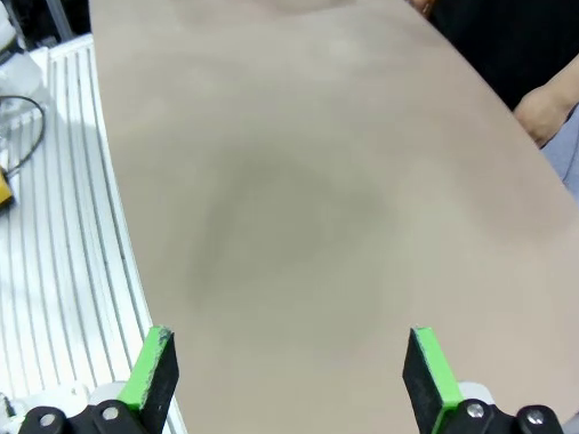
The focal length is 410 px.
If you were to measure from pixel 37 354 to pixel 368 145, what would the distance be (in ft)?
1.899

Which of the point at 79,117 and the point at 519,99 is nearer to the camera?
the point at 519,99

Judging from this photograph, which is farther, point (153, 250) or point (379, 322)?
point (153, 250)

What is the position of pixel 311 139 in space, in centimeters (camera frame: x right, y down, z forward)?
(2.9, -10.2, 54.0)

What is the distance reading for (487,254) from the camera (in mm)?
466

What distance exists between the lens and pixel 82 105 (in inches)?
30.37

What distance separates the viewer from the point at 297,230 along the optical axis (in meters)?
0.475

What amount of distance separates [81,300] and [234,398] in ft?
1.084

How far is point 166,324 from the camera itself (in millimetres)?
415

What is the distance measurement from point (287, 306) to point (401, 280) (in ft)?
0.433

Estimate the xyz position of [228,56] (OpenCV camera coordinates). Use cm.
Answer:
(-9.6, -25.8, 62.2)

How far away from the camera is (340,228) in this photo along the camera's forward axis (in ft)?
1.564

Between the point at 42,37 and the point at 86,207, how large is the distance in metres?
1.800

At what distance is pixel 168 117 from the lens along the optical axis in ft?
1.827

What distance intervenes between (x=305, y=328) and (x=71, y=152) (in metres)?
0.577

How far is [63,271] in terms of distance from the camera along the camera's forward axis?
0.593m

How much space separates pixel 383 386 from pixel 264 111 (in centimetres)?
38.8

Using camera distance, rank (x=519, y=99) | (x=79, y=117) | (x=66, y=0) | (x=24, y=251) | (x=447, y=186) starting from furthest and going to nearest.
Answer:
(x=66, y=0) > (x=79, y=117) > (x=519, y=99) > (x=24, y=251) > (x=447, y=186)

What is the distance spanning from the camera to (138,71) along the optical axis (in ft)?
1.985

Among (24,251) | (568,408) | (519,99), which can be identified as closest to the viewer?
(568,408)

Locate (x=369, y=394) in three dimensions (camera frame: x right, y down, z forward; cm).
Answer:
(8.2, 18.0, 38.6)

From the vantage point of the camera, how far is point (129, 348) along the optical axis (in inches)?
21.10

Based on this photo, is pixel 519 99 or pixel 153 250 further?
pixel 519 99
